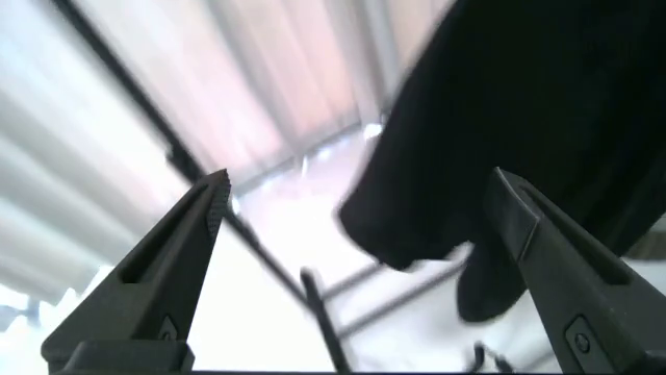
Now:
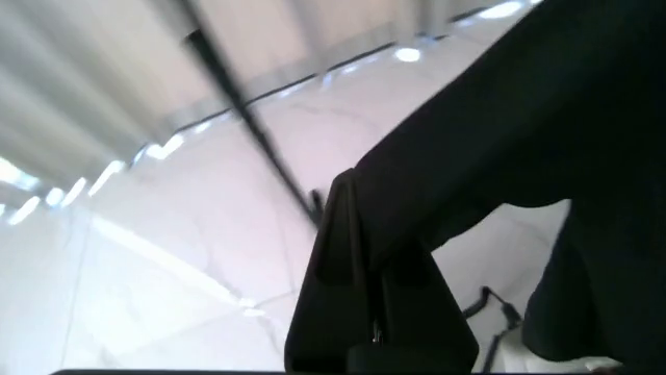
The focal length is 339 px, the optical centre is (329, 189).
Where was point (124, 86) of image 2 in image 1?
[114, 195]
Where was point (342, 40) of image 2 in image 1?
[313, 126]
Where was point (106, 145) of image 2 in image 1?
[96, 252]
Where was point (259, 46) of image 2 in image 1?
[238, 142]
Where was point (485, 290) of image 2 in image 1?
[479, 349]
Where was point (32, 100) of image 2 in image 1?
[26, 220]
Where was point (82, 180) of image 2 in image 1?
[71, 291]
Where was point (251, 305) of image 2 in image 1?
out of view
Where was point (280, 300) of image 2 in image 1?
out of view
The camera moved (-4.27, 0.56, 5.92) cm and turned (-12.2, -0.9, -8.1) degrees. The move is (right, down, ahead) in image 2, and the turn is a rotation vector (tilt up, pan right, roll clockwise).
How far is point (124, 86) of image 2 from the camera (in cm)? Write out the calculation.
Match in image 1: (114, 195)
Lens distortion: small
With the camera's turn undone = (114, 195) rotated by (12.2, 0.9, 8.1) degrees = (122, 92)
Parallax in y = 92 - 86 = 6 px, too small to triangulate
Depth ≈ 131.0 cm
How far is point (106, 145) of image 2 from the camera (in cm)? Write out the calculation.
Match in image 1: (96, 252)
Lens distortion: small
With the camera's turn undone = (96, 252) rotated by (12.2, 0.9, 8.1) degrees = (104, 147)
Parallax in x = 104 - 106 = -2 px, too small to triangulate
Depth ≈ 139.2 cm
